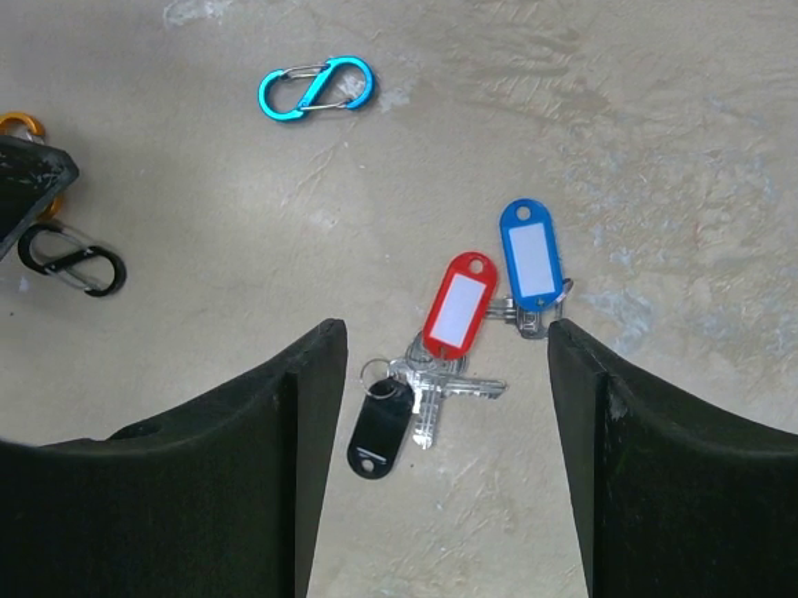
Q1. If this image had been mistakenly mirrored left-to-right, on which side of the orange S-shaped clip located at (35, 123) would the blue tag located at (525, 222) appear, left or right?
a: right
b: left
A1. b: left

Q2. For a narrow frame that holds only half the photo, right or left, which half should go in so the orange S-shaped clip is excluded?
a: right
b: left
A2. a: right

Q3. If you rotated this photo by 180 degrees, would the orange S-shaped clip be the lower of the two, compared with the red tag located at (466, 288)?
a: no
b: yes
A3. b: yes

